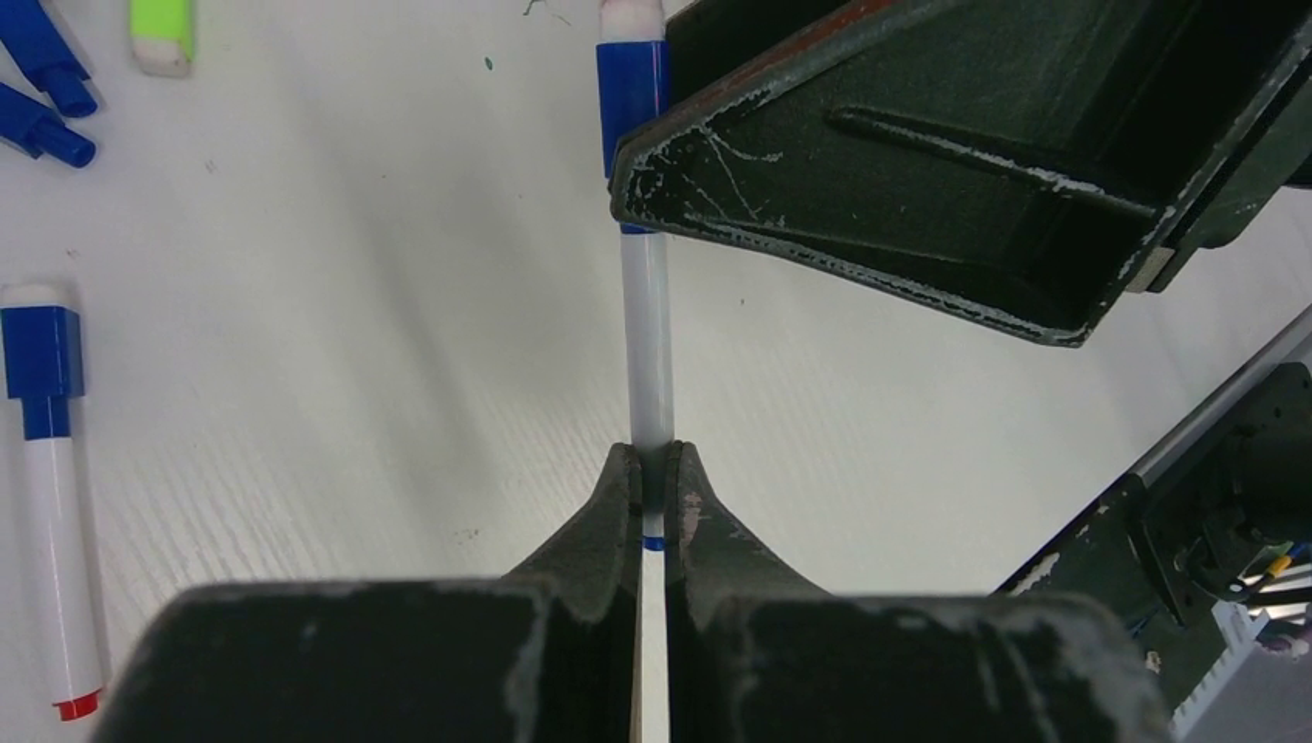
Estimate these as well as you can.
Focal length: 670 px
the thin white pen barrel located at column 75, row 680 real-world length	67 mm
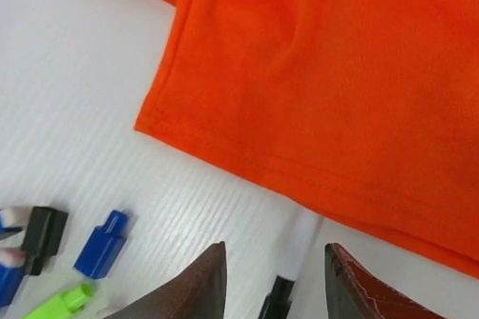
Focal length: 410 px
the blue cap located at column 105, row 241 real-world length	34 mm
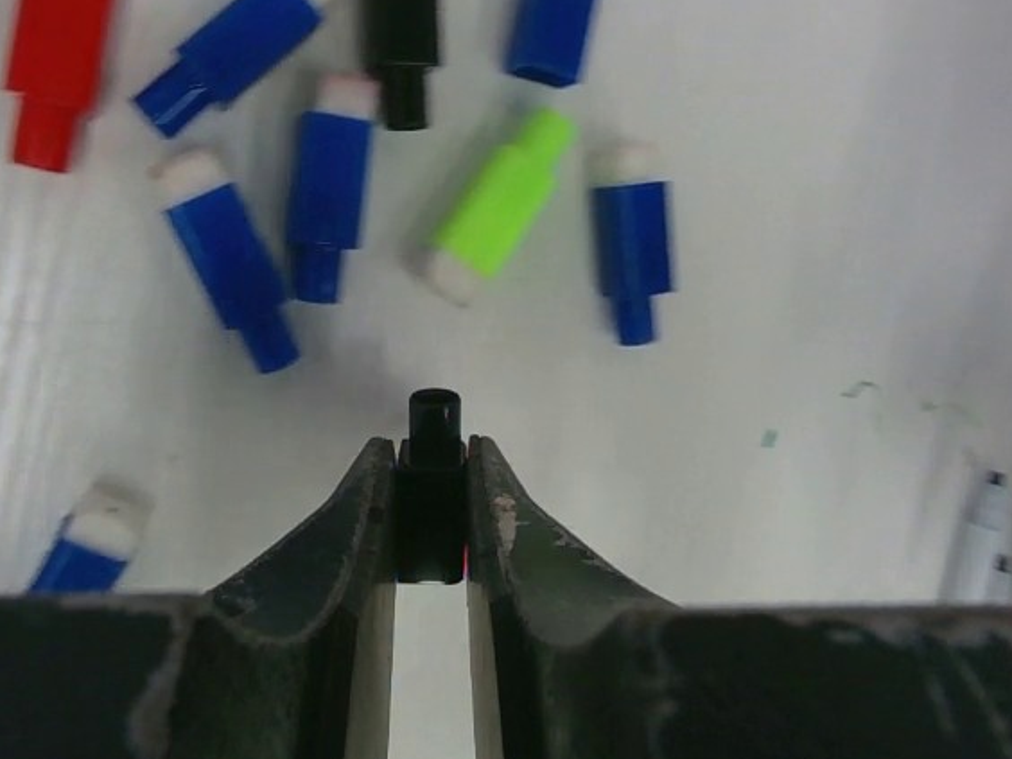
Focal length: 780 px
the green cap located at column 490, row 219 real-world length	35 mm
